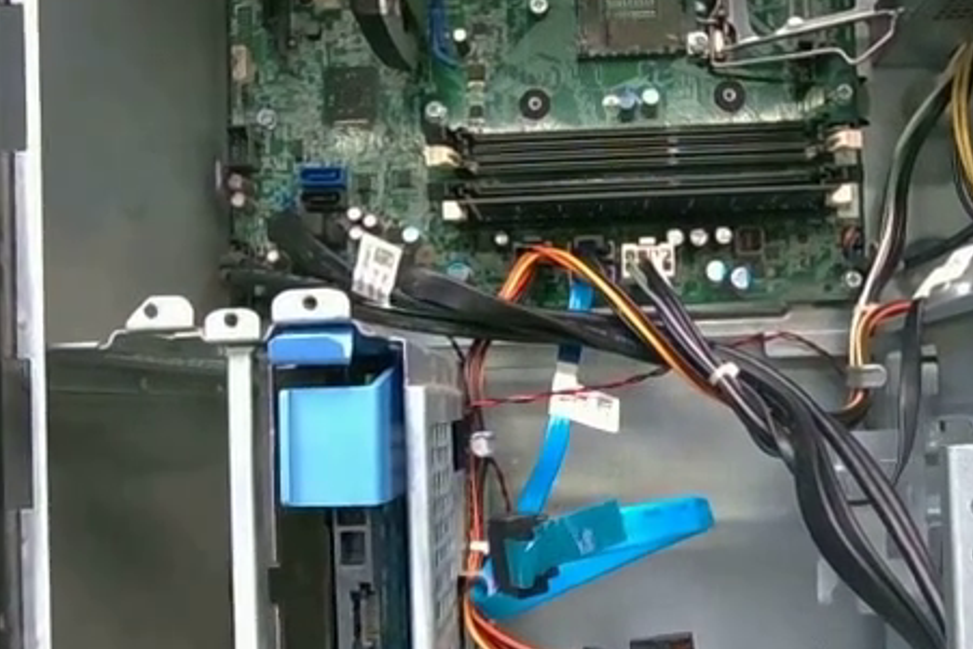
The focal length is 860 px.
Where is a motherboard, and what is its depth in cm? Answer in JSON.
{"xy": [475, 74], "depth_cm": 32.9}
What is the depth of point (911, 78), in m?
0.335
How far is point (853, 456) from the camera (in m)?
0.248
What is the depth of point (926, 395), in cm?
26.7
